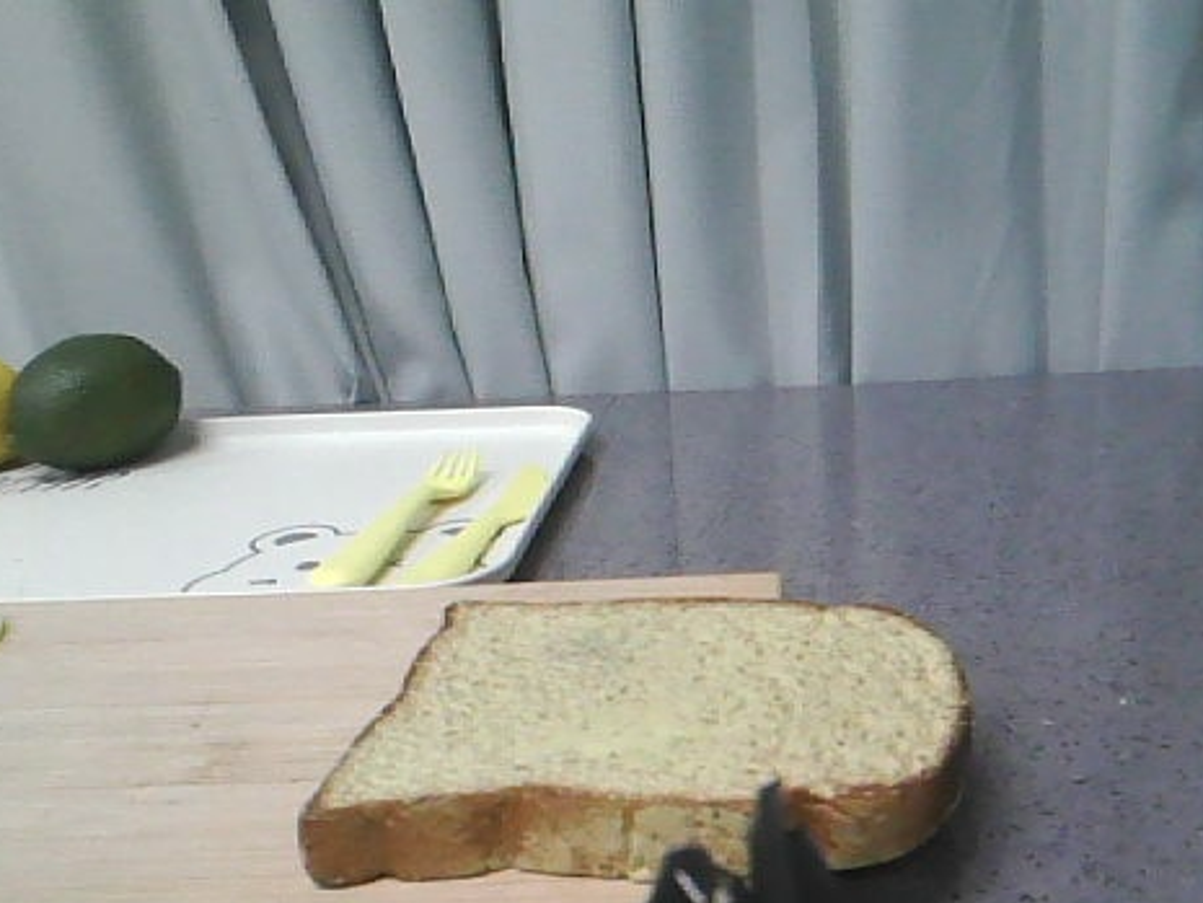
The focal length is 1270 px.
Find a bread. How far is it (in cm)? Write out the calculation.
Pixel: (679, 728)
Endpoints: (350, 745), (970, 728)
Span in the image = √((970 − 350)² + (745 − 728)²) = 620 px
Real span ≈ 14.1 cm
Distance = focal length × real span ÷ span in the image = 1270 × 14.1 ÷ 620 = 28.9 cm
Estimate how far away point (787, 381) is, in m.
0.78
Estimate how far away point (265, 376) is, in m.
0.80
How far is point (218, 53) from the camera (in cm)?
69.5
